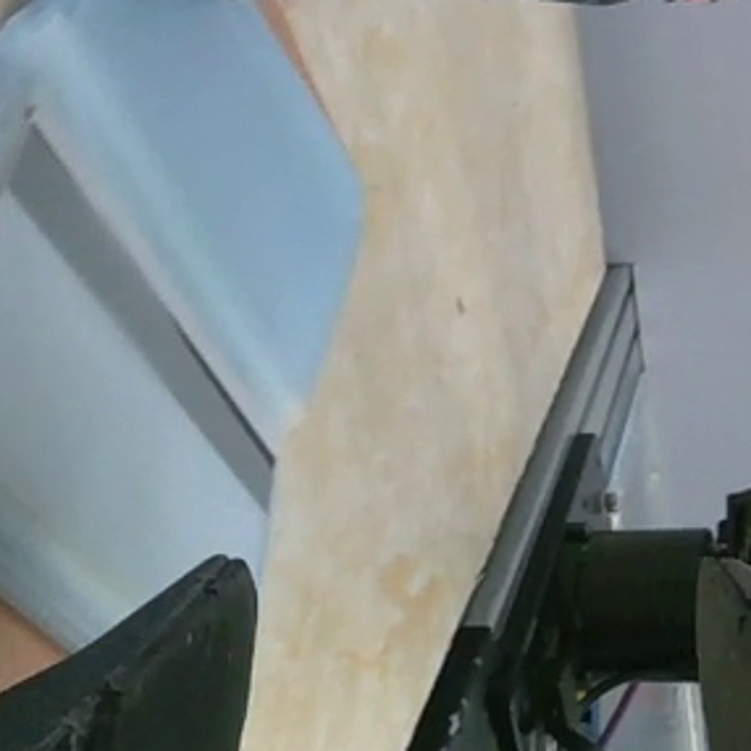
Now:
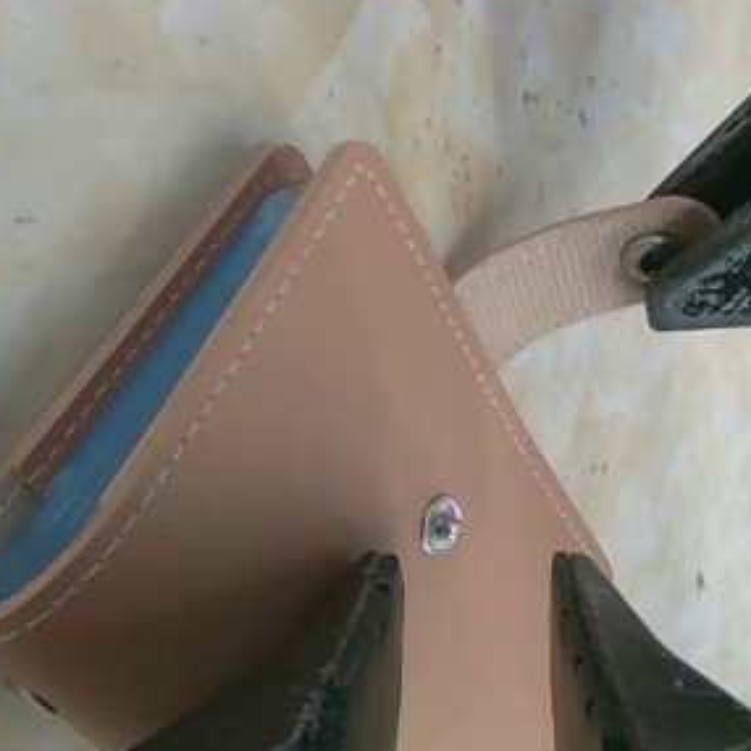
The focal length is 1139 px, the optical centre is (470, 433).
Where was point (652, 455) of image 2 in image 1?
[408, 187]
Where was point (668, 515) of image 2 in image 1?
[428, 243]
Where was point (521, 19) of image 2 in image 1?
out of view
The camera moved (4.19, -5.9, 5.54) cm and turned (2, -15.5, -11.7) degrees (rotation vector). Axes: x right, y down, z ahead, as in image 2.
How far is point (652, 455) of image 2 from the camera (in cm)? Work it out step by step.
Match in image 1: (408, 187)
Lens distortion: small
Corrected for the turn = (408, 187) rotated by (-2, 15.5, 11.7) degrees = (766, 246)
Disparity in y = 246 - 455 = -209 px
Pixels from centre = 246 - 433 = -187 px
Depth = (focal length × move down - pixels from centre × move ahead) / disparity = (1139 × (-5.9) - (-187) × 5.54) / (-209) = (-6720.1 - (-1035.98)) / (-209) = -5684.12 / (-209) = 27.2 cm
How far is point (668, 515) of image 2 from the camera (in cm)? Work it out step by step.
Match in image 1: (428, 243)
Lens distortion: small
Corrected for the turn = (428, 243) rotated by (-2, 15.5, 11.7) degrees = (775, 306)
Disparity in y = 306 - 515 = -209 px
Pixels from centre = 306 - 433 = -127 px
Depth = (focal length × move down - pixels from centre × move ahead) / disparity = (1139 × (-5.9) - (-127) × 5.54) / (-209) = (-6720.1 - (-703.58)) / (-209) = -6016.52 / (-209) = 28.8 cm
